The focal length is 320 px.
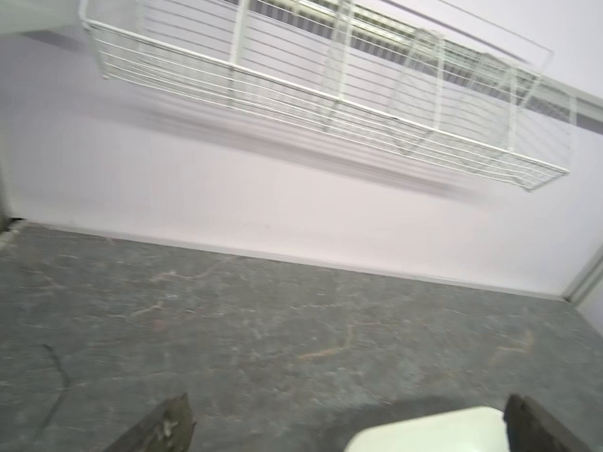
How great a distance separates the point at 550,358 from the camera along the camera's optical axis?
0.553 metres

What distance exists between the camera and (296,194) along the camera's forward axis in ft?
1.904

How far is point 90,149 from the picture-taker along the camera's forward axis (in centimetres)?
52.1

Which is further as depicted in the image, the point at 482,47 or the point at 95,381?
the point at 482,47

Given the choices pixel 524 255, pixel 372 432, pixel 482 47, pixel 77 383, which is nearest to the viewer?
pixel 372 432

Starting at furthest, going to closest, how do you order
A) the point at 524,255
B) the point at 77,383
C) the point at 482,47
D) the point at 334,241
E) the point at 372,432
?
1. the point at 524,255
2. the point at 334,241
3. the point at 482,47
4. the point at 77,383
5. the point at 372,432

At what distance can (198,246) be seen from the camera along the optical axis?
22.97 inches

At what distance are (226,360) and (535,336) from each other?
591 millimetres

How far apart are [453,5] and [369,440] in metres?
0.525

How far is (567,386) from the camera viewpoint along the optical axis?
0.503 m

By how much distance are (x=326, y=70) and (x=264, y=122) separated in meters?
0.125

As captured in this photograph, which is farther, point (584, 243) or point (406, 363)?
point (584, 243)

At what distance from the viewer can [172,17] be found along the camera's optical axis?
17.13 inches

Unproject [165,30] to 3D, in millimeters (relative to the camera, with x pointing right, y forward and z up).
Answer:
(-171, 443, 234)

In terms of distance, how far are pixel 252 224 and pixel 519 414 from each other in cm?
54.0

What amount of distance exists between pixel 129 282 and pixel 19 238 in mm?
171

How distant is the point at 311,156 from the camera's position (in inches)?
21.74

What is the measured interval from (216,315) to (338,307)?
0.194 m

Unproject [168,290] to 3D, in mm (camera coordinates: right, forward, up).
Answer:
(-189, 493, -88)

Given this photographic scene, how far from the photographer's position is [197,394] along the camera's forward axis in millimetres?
378

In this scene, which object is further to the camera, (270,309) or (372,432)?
(270,309)

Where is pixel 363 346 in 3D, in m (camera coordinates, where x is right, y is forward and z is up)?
(0.097, 0.484, -0.173)

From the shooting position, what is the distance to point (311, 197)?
58.4 cm
